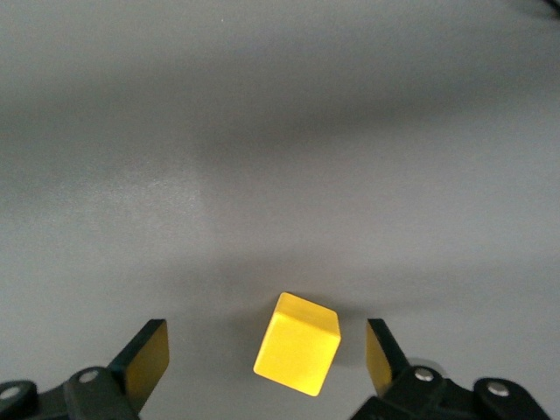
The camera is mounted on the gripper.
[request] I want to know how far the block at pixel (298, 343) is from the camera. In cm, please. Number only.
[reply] 23.2
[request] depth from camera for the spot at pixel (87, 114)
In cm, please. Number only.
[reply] 29.3
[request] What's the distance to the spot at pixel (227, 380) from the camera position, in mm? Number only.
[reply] 298
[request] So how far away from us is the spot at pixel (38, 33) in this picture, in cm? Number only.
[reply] 29.3
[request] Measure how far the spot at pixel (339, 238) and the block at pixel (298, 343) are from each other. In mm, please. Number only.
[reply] 91
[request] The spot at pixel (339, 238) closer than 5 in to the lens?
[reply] No
